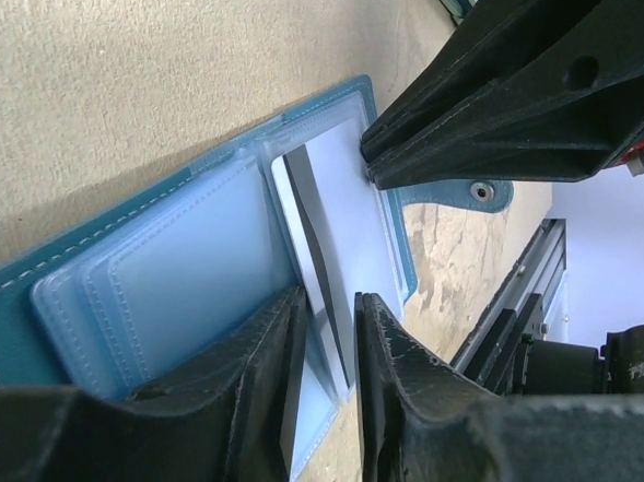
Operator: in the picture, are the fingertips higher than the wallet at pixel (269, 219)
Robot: no
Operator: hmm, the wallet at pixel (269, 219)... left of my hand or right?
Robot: left
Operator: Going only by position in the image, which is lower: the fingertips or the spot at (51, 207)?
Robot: the fingertips
